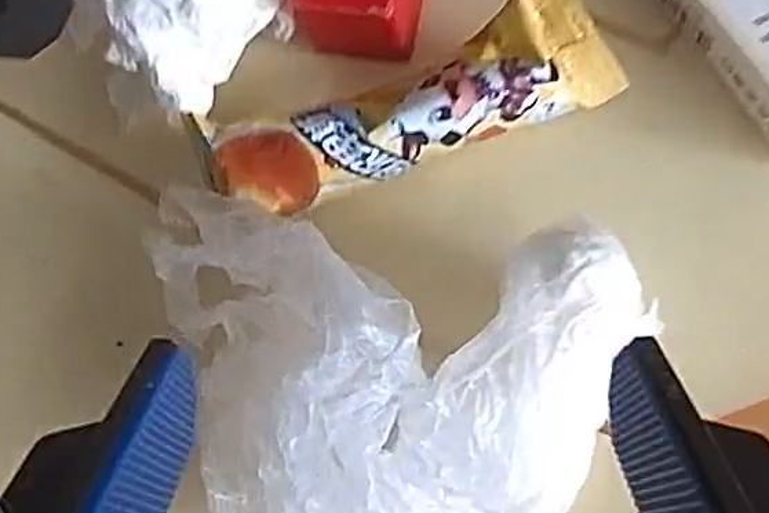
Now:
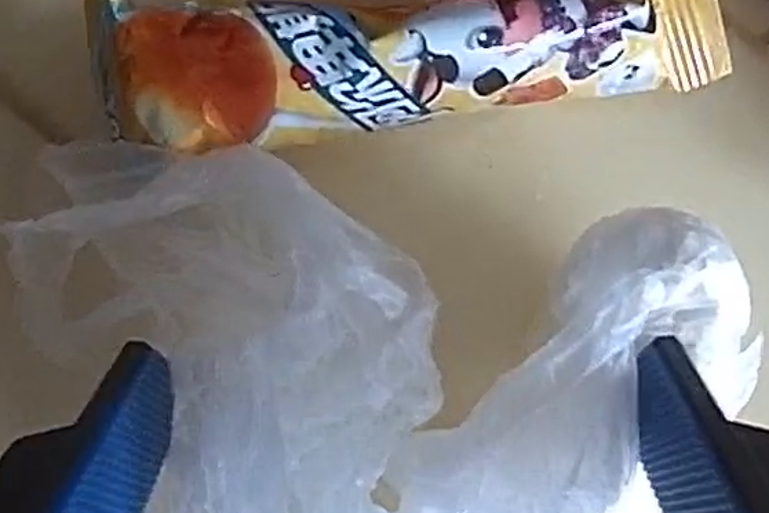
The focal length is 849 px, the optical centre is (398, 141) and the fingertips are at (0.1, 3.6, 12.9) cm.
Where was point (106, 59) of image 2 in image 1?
[211, 172]
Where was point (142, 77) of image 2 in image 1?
[235, 180]
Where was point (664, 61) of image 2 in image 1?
[573, 93]
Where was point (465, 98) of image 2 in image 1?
[439, 150]
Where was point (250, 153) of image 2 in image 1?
[298, 218]
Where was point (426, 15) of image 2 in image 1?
[402, 106]
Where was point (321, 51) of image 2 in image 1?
[340, 144]
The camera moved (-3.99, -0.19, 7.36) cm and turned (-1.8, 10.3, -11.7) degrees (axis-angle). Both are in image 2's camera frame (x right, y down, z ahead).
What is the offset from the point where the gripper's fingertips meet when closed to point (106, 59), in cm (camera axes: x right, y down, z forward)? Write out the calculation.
Match in image 1: (211, 172)
Lens distortion: too large to triangulate
Depth ≈ 13.3 cm
Right of the camera ≈ -4.8 cm
Down from the camera ≈ -1.3 cm
From the fingertips = (right, down, depth) - fingertips = (-4.8, -1.3, 13.3) - (0.1, 3.6, 12.9) = (-4.9, -4.9, 0.4) cm
If I closed now, would that point be between the fingertips? no
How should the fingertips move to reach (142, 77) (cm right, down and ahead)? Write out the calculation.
Match in image 1: (235, 180)
Lens distortion: small
With the camera's turn undone = (235, 180) rotated by (1.8, -10.3, 11.7) degrees = (68, 103)
Disparity in x = 68 - 142 = -74 px
Pixels from centre = 68 - 398 = -330 px
Depth = (focal length × move right - pixels from centre × move ahead) / disparity = (849 × (-3.99) - (-330) × 7.36) / (-74) = (-3387.51 - (-2428.8)) / (-74) = -958.71 / (-74) = 13.0 cm
Right of the camera ≈ -4.1 cm
Down from the camera ≈ -1.0 cm
From the fingertips = (right, down, depth) - fingertips = (-4.1, -1.0, 13.0) - (0.1, 3.6, 12.9) = (-4.2, -4.6, 0.1) cm
If I closed now, would that point be between the fingertips? no
